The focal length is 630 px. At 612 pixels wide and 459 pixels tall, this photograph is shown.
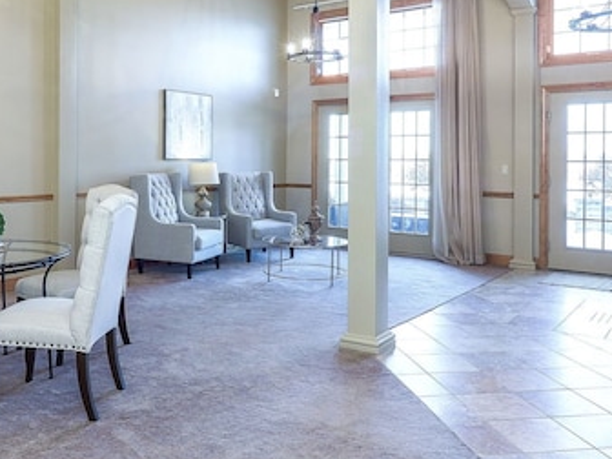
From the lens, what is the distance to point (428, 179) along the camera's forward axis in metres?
8.23

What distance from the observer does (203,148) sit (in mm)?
7723

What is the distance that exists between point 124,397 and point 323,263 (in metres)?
4.52

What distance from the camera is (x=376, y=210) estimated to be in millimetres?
3964

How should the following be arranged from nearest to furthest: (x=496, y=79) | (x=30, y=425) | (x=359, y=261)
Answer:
(x=30, y=425)
(x=359, y=261)
(x=496, y=79)

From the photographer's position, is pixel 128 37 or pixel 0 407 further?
pixel 128 37

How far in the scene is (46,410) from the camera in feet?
9.95

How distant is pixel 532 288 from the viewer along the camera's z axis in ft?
20.9

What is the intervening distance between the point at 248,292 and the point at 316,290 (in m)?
0.64

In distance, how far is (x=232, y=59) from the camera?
26.6ft

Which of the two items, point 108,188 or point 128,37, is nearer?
point 108,188

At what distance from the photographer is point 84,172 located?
20.3 feet

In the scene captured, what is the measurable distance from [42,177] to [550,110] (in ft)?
18.2

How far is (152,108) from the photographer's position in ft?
22.9

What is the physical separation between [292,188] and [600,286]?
432 cm

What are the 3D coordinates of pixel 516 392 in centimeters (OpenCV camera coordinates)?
(110, 86, 354)

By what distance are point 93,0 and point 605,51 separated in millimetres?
5464

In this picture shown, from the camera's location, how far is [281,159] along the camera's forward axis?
30.3ft

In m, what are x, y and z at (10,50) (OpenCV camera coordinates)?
(-2.70, -1.63, 5.37)

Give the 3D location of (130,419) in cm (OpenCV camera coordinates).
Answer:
(-84, 89, 297)

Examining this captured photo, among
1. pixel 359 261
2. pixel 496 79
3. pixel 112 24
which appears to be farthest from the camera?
pixel 496 79

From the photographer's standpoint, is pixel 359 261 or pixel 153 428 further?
pixel 359 261

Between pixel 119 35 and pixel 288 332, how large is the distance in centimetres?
388
